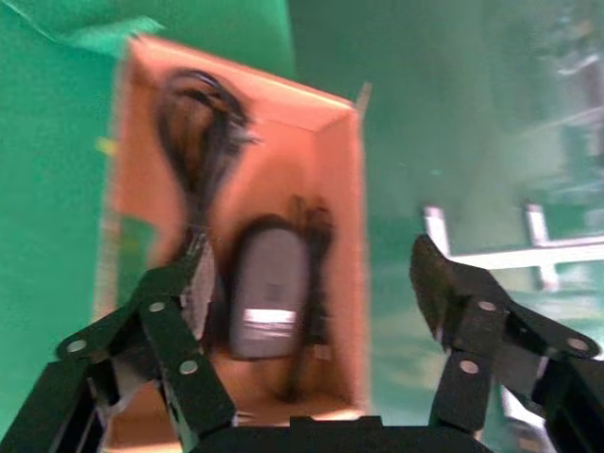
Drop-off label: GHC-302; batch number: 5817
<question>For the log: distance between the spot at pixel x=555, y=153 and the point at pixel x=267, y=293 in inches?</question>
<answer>87.0</answer>
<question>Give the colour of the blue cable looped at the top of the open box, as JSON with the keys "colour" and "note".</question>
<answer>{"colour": "black", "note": "The looped cable is black, not blue."}</answer>
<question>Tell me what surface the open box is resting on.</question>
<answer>A green surface</answer>
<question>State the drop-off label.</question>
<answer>GHC-302</answer>
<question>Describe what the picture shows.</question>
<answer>A blurry view past two black gripper fingers shows an open orange-brown box holding a dark rounded device and black cables on a green surface, with light metallic bars off to the right.</answer>
